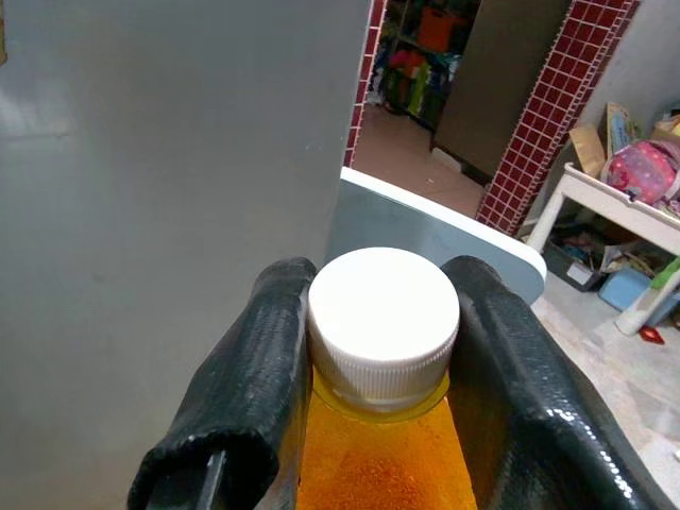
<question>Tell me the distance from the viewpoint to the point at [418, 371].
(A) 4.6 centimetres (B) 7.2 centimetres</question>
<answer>B</answer>
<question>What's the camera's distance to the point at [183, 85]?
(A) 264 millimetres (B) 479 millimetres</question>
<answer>A</answer>
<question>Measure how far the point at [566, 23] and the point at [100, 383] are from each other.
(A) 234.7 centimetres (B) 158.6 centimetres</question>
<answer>B</answer>
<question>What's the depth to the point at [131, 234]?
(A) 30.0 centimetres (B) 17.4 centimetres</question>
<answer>A</answer>
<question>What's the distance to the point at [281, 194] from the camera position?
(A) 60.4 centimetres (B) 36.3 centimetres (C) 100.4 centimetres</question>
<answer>B</answer>
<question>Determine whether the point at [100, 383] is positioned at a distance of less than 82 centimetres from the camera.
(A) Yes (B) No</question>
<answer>A</answer>
